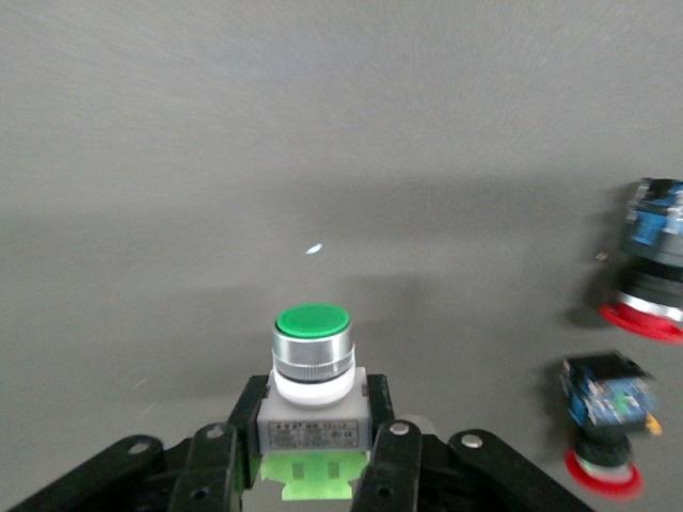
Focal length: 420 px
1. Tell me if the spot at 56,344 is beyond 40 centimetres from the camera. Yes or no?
No.
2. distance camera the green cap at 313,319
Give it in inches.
5.4 inches.
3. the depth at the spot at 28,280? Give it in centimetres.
21.5 centimetres.
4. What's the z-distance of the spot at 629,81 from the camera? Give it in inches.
7.6 inches.
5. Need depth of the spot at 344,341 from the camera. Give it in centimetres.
13.2 centimetres.
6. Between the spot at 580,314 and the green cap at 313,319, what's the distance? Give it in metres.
0.172 metres.
